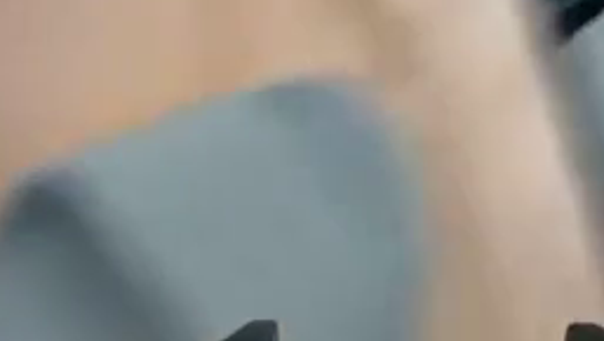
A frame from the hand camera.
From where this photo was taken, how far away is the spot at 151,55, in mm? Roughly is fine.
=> 265
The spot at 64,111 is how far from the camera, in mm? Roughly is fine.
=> 240
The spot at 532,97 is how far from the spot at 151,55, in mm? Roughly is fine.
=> 185
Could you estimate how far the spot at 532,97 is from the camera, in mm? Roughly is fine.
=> 357
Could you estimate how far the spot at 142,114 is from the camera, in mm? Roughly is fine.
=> 252
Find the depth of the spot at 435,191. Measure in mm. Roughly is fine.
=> 297
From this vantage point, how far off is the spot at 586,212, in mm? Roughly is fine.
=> 336
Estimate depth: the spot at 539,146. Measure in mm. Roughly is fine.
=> 342
